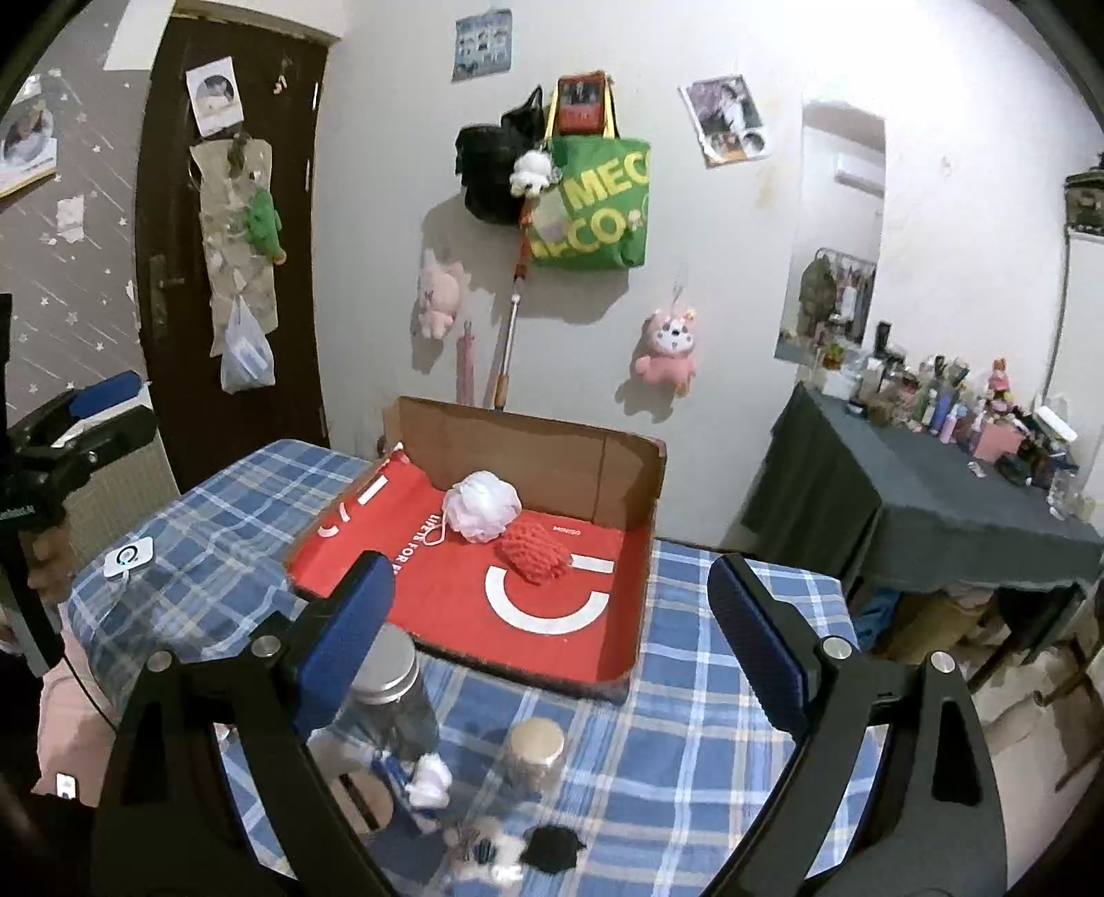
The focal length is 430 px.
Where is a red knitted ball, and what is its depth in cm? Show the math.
Position in the image: (526, 546)
Edges: (506, 528), (559, 575)
Size in pixels = sqrt((559 - 506)**2 + (575 - 528)**2) = 71 px
Physical size ~ 7.9 cm
Depth = focal length * physical size / size in pixels = 430 * 7.9 / 71 = 47.8 cm
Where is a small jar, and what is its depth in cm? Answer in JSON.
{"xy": [392, 708], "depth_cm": 21.8}
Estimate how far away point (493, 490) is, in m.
0.504
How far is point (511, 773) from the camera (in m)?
0.238
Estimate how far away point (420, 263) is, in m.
1.357
